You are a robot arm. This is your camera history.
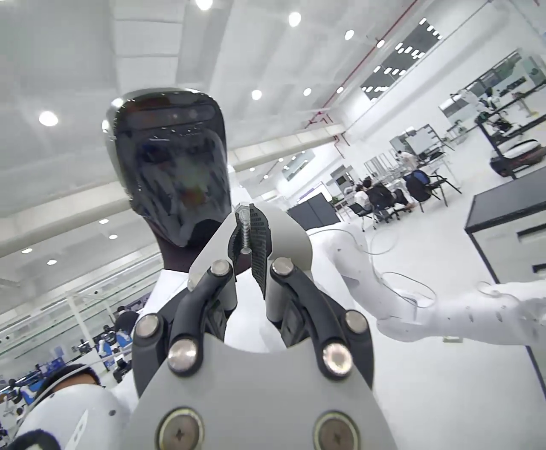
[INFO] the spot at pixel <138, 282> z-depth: 5.30m.
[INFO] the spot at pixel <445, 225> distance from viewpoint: 2.68m.
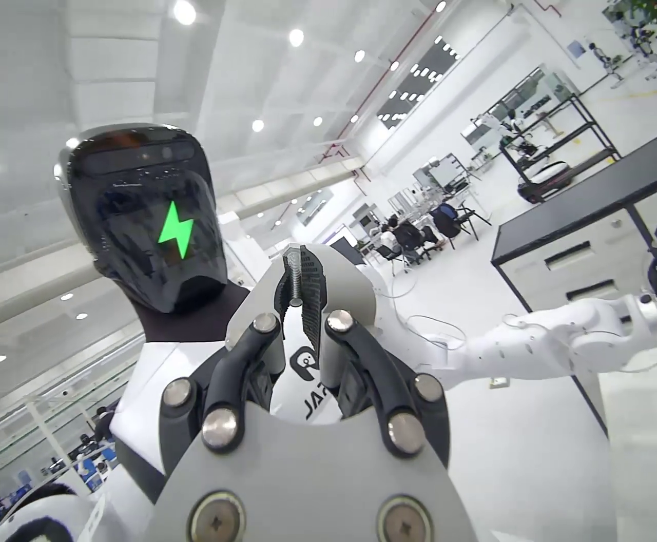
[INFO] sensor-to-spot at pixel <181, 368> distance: 0.25m.
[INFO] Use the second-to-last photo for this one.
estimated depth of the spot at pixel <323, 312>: 0.07m.
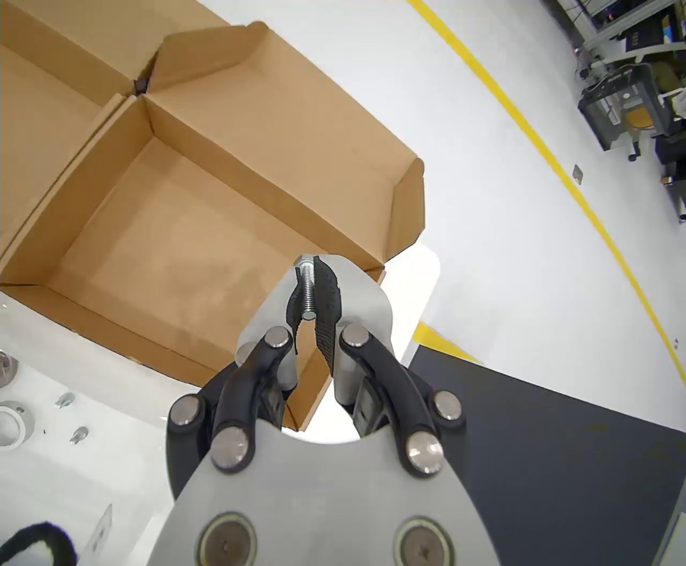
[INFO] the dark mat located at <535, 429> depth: 0.66m.
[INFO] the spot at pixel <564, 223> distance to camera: 1.74m.
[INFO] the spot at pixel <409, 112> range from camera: 1.30m.
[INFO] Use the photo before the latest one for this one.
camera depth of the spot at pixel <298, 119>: 4.73m.
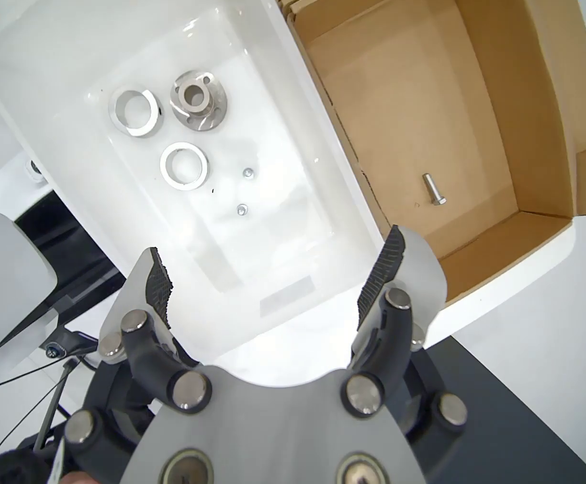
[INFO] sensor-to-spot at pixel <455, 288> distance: 0.27m.
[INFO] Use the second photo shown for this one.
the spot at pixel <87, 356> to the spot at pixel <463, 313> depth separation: 2.16m.
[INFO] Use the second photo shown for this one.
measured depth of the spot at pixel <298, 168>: 6.22m.
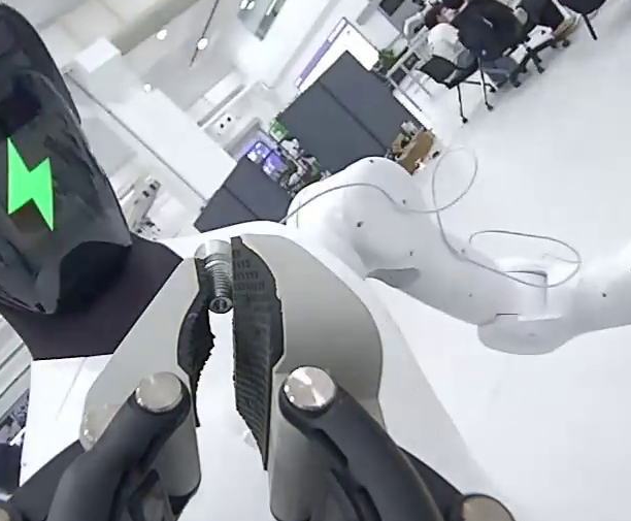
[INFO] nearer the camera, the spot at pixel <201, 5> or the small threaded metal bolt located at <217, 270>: The small threaded metal bolt located at <217, 270>.
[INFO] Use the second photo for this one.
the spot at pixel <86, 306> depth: 4.23m.
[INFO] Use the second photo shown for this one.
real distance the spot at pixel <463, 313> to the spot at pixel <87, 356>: 6.42m.
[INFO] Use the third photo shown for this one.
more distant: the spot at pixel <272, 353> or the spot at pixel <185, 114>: The spot at pixel <185, 114>.
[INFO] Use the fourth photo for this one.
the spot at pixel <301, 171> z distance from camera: 0.26m.
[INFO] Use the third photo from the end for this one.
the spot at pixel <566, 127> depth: 1.78m.
